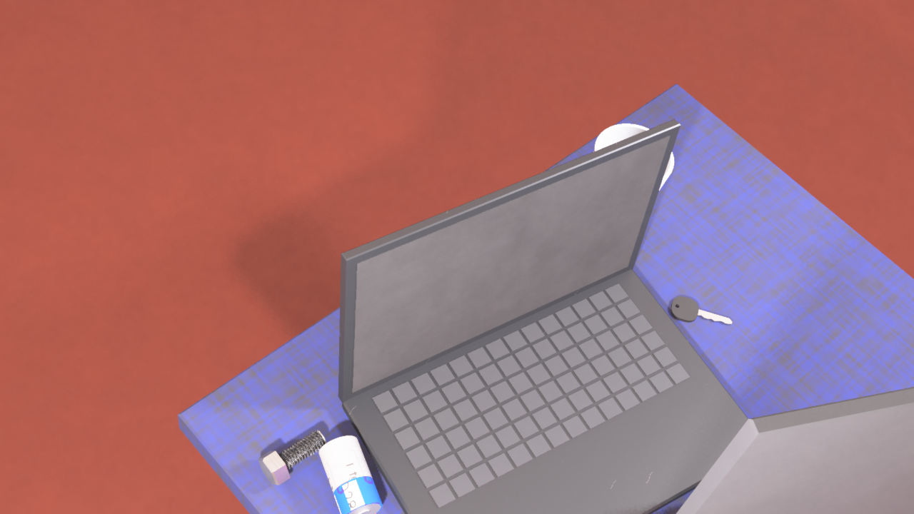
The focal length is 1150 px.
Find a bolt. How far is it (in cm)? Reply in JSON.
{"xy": [290, 457], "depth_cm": 92.1}
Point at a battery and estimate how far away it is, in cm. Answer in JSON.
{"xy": [350, 477], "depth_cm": 90.4}
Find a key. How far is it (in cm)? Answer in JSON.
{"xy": [692, 310], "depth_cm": 107.8}
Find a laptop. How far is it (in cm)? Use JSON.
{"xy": [530, 351], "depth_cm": 101.6}
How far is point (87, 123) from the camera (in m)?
1.916
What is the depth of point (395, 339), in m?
0.936
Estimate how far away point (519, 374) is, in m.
1.001
